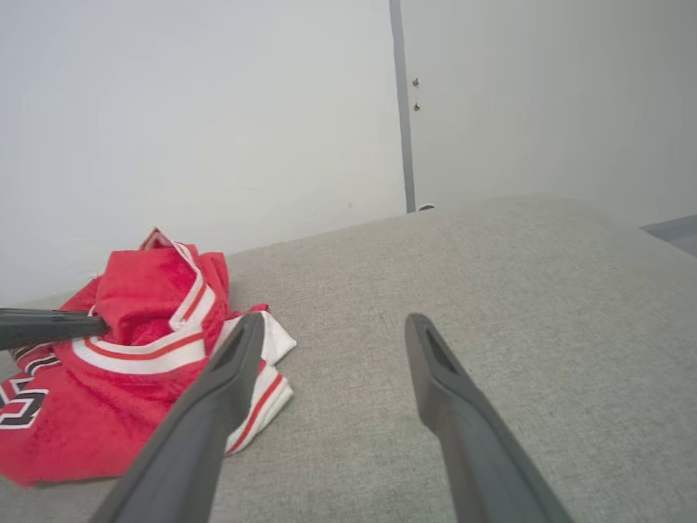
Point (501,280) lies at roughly 0.298 meters from the camera.
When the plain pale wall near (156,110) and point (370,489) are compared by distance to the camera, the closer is point (370,489).
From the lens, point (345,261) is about 0.360 meters away.
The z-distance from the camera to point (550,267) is 0.306 meters.
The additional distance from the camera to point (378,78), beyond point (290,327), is 0.265 meters.
